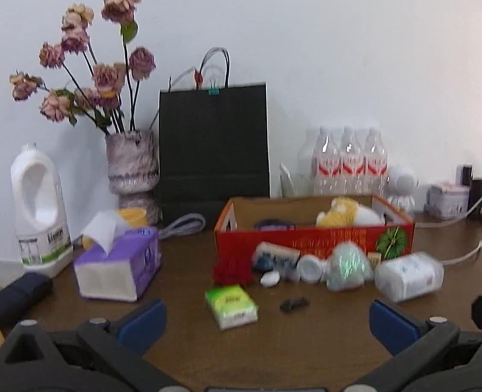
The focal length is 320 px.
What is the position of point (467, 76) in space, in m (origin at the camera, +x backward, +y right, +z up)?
(-0.718, 0.653, 0.370)

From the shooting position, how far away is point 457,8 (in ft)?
2.20

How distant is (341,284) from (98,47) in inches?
34.33

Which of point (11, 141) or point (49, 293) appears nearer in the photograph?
point (49, 293)

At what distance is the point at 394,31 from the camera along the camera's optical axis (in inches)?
28.31

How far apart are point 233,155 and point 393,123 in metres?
0.44

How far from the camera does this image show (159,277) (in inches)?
20.01

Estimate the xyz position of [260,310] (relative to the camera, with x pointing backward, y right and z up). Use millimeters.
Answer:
(-399, 23, -150)

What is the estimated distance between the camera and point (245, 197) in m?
0.73

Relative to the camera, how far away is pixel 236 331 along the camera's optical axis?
1.174ft

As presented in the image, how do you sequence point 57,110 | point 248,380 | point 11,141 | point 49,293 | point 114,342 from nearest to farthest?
point 114,342 → point 248,380 → point 49,293 → point 57,110 → point 11,141

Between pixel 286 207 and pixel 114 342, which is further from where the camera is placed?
pixel 286 207

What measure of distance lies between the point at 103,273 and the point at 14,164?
276 mm

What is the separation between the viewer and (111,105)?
0.65m

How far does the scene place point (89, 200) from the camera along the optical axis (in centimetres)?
89.8

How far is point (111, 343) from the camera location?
0.263ft

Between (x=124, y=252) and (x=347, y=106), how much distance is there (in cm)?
64.5
